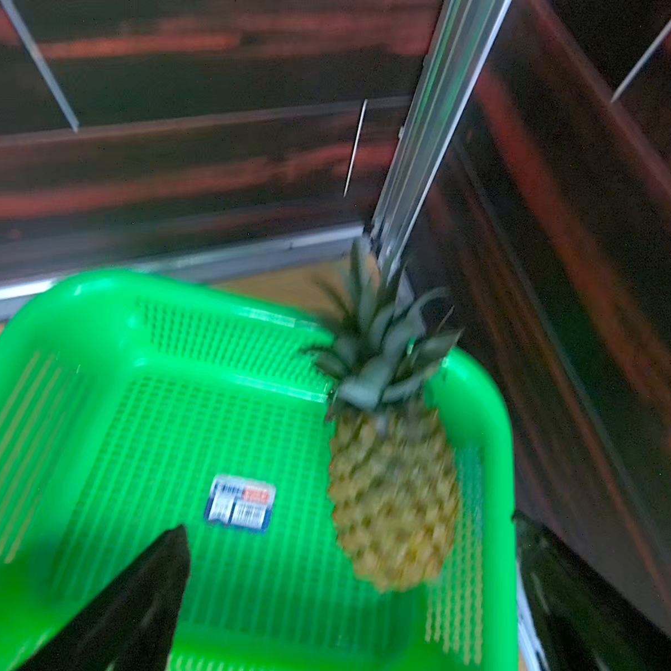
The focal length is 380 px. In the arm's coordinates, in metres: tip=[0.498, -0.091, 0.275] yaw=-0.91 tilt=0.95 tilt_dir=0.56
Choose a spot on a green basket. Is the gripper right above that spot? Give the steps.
Green basket: at (62, 454)
Spot straight below the gripper: (307, 544)
Error right in the picture ≈ -0.201 m
Error up in the picture ≈ 0.057 m
Picture right, in the arm's axes = (cos(yaw), sin(yaw)) = (cos(-0.91), sin(-0.91)) = (0.614, -0.790)
Picture up, in the arm's axes = (-sin(yaw), cos(yaw)) = (0.790, 0.614)
Move = error right × picture right + error up × picture up = -0.201 × (0.614, -0.790) + 0.057 × (0.790, 0.614) = (-0.078, 0.194) m
Goal = tip + move = (0.498, -0.091) + (-0.078, 0.194) = (0.420, 0.103) m
Length of the move = √((-0.078)² + 0.194²) = 0.209 m
Lined up (within 0.02 m)? 0.209 ≥ 0.02, so no
